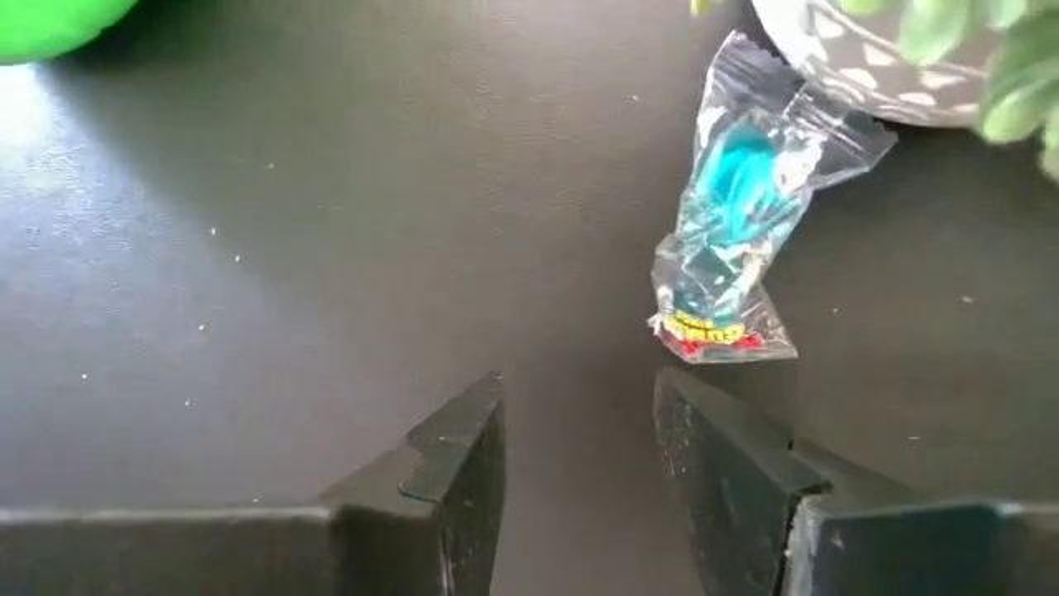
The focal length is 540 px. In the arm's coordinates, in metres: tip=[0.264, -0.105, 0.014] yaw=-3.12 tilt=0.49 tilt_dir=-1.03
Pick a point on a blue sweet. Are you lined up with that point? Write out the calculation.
Blue sweet: pixel (728, 216)
Spot straight below the gripper: (606, 381)
Error right in the picture ~ 0.027 m
Error up in the picture ~ 0.034 m
Picture right, in the arm's axes = (cos(yaw), sin(yaw)) = (cos(-3.12), sin(-3.12)) = (-1.000, -0.022)
Picture up, in the arm's axes = (-sin(yaw), cos(yaw)) = (0.022, -1.000)
Move = error right * picture right + error up * picture up = 0.027 * (-1.000, -0.022) + 0.034 * (0.022, -1.000) = (-0.026, -0.035) m
Goal = tip + move = (0.264, -0.105) + (-0.026, -0.035) = (0.238, -0.140) m
Distance to move = sqrt((-0.026)**2 + (-0.035)**2) = 0.044 m
Lined up (within 0.02 m)? 0.044 >= 0.02, so no
